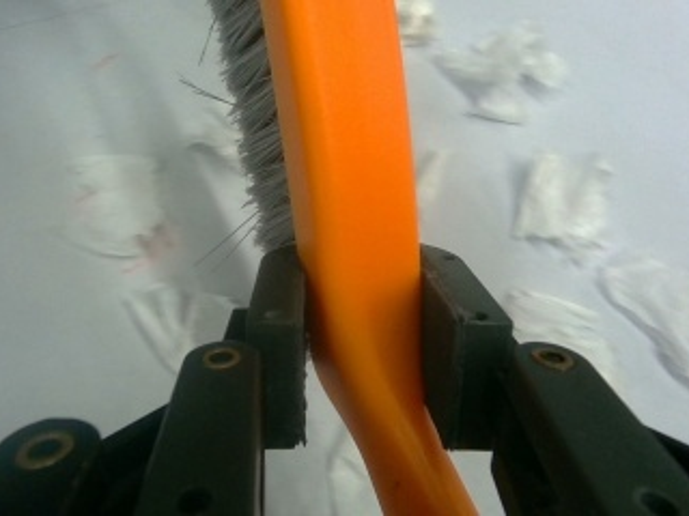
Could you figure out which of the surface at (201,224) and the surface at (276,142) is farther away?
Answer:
The surface at (201,224).
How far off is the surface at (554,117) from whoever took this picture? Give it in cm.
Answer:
26.2 cm.
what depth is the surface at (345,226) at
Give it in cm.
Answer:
8.6 cm.
